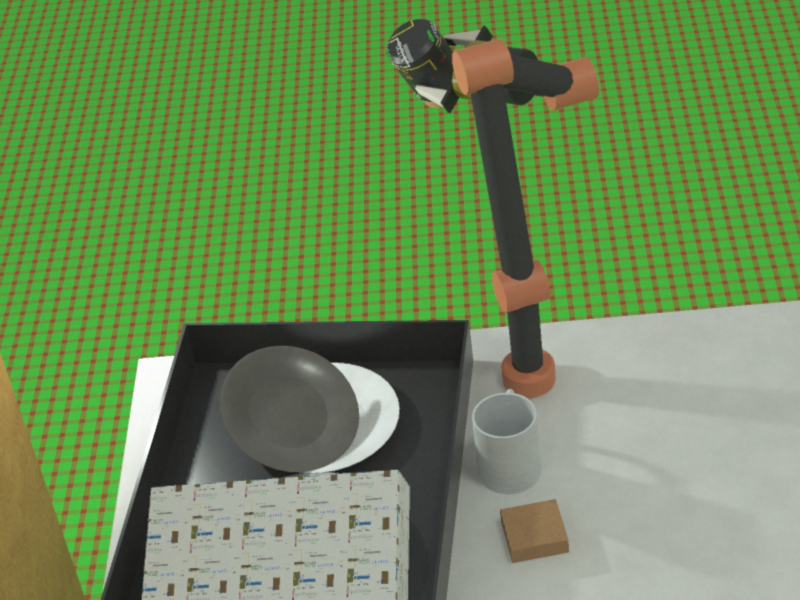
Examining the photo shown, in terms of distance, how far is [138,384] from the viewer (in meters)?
2.490

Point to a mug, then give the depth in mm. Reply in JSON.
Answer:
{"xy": [507, 443], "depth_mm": 2192}

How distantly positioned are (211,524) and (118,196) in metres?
2.121

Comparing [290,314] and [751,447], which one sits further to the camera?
[290,314]

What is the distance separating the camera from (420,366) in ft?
8.034

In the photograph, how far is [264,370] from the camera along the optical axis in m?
2.355

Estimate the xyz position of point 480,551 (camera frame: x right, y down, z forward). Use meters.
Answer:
(0.099, 0.311, 2.183)

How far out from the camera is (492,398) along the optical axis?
7.370 feet

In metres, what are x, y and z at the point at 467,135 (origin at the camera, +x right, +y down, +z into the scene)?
(0.157, -0.383, 4.114)

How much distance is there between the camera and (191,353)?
8.152 feet

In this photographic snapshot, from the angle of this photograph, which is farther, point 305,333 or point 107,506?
point 107,506

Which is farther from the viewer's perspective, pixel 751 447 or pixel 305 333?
pixel 305 333

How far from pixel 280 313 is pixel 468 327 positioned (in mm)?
1348

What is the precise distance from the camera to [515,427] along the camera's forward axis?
89.79 inches

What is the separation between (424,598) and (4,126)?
2571mm

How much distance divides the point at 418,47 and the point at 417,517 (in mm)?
626

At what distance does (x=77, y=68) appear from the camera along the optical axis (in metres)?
4.532

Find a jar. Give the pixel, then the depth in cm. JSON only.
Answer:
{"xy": [421, 56], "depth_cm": 235.9}

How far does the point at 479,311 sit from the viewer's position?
3.634 meters
